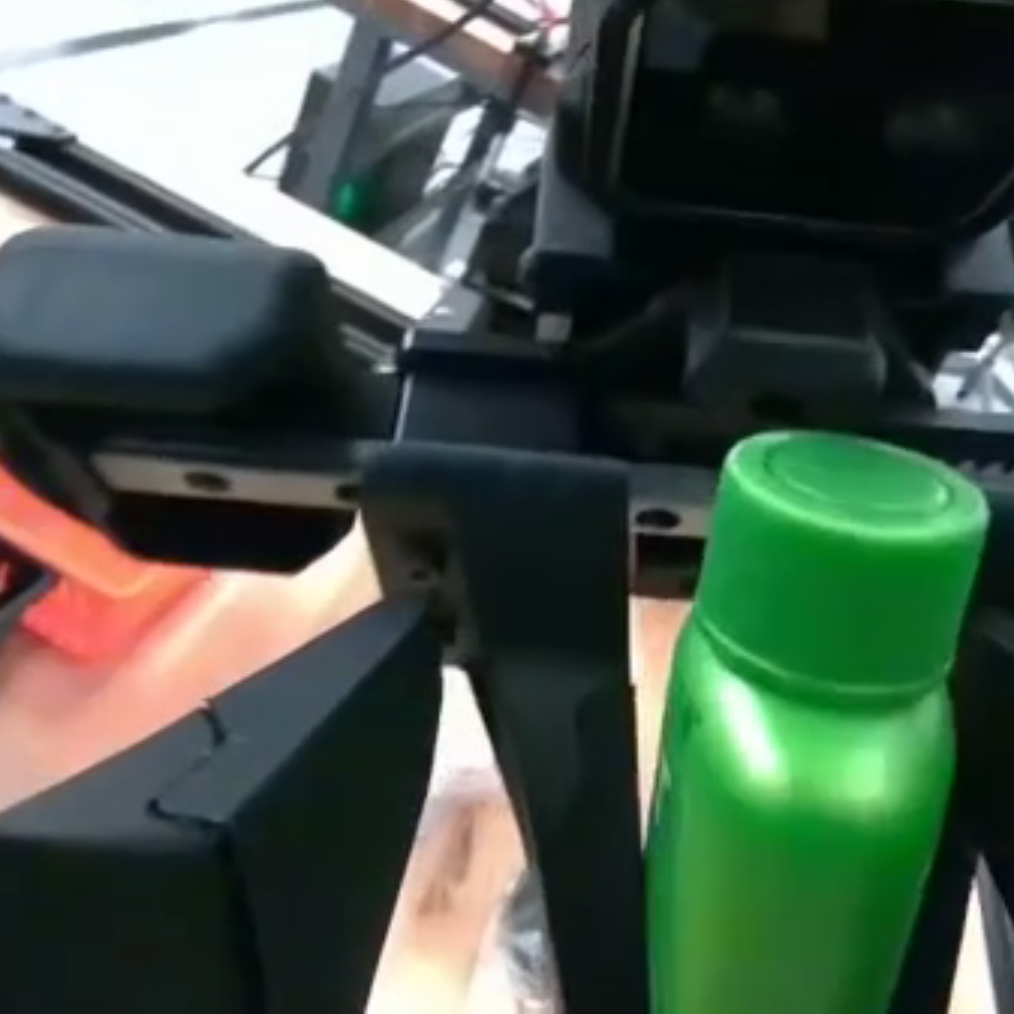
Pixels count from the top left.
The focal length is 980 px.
The estimated width of the cap at (847, 534) is 2.0 cm.
The cap at (847, 534) lies at roughly 7.0 cm from the camera.
Looking through the camera, the green bottle at (807, 771) is about 7.2 cm away.
The real-world distance between the cap at (847, 534) and the green bottle at (807, 771) is approximately 1.8 cm.
